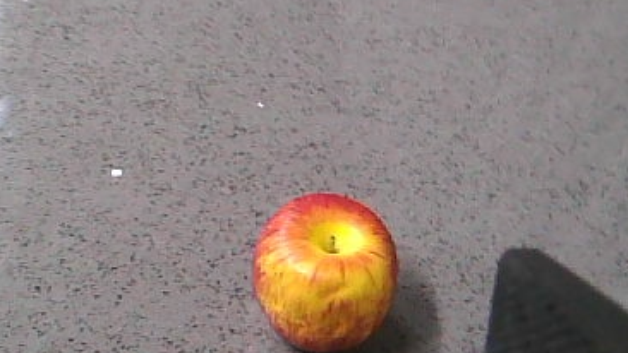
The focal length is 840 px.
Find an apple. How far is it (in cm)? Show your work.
Position in the image: (326, 257)
Edge pixels: (325, 194), (325, 352)
Size in the image = 352 - 194 = 158 px
Real size ~ 7.7 cm
Depth = focal length * real size / size in the image = 840 * 7.7 / 158 = 40.9 cm
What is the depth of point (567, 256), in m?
0.494
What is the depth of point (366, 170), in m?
0.536
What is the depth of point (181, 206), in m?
0.509
